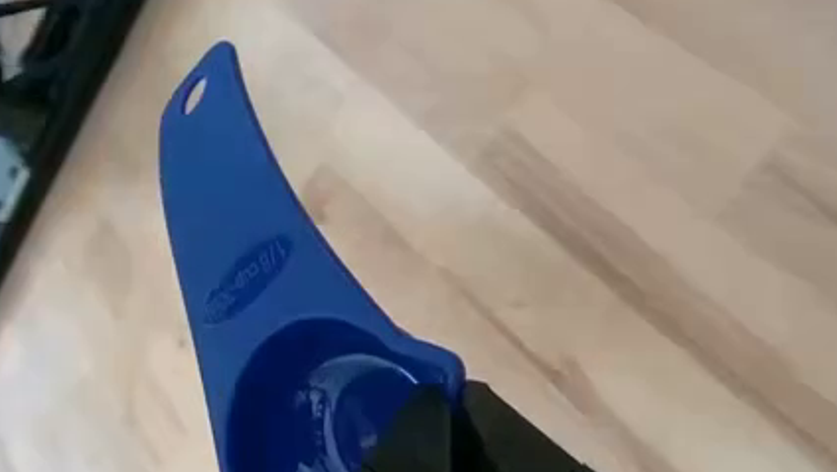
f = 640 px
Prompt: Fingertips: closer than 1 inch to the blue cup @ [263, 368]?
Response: nope

